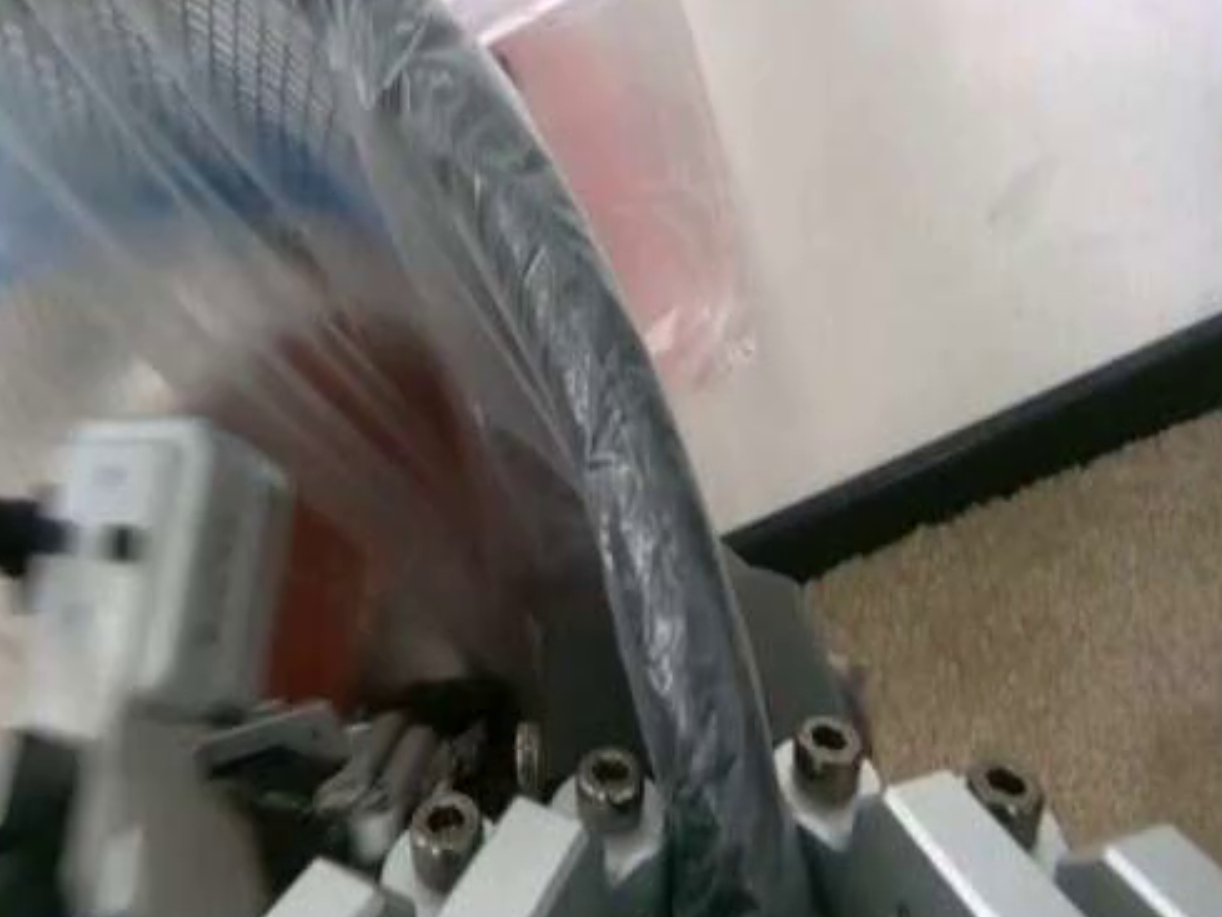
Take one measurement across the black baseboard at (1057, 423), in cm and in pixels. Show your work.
Real span ≈ 4.6 cm
Edges: (1044, 393), (1076, 464)
Span in the image = √((1076 - 1044)² + (464 - 393)²) = 78 px
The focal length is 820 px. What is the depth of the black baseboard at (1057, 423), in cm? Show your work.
Distance from the camera = focal length × real span / span in the image = 820 × 4.6 / 78 = 48.4 cm
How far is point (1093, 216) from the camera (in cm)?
40.0
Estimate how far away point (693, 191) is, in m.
0.276
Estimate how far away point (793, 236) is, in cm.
38.5
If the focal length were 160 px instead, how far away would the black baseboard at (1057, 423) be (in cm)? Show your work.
Distance from the camera = focal length × real span / span in the image = 160 × 4.6 / 78 = 9.4 cm
